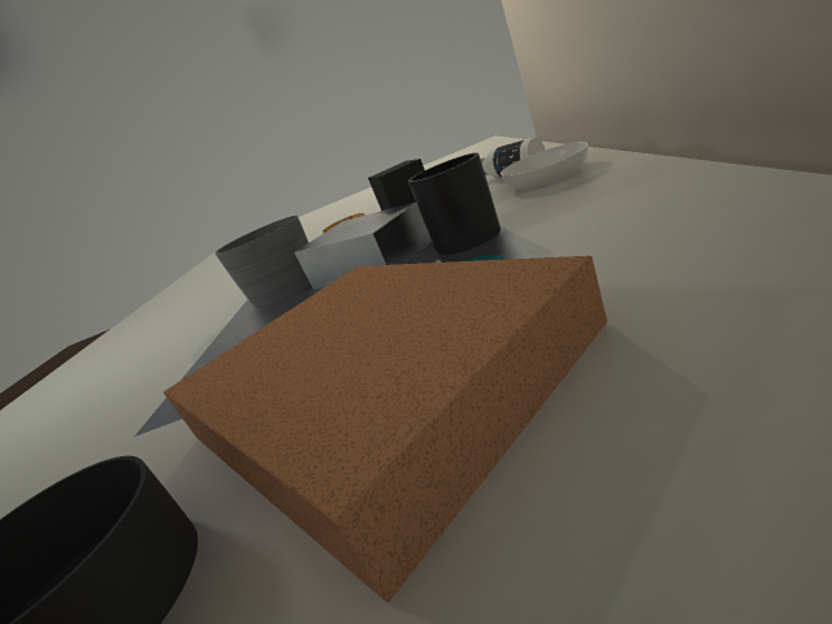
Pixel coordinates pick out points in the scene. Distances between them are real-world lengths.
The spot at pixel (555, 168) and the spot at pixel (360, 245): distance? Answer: Approx. 283 mm.
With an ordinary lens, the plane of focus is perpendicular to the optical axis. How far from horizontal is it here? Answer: Approx. 68°.
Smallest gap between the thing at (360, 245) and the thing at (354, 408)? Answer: Approx. 74 mm.
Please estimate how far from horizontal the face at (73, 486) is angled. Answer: Approx. 90°.
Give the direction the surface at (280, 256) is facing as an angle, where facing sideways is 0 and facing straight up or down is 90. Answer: Approx. 5°.
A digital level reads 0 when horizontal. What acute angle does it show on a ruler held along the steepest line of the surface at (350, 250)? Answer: Approx. 90°.
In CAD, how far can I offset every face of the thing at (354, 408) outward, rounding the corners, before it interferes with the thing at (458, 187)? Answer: Approx. 116 mm.
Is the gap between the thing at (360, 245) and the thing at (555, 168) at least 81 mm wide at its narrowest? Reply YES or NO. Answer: YES.
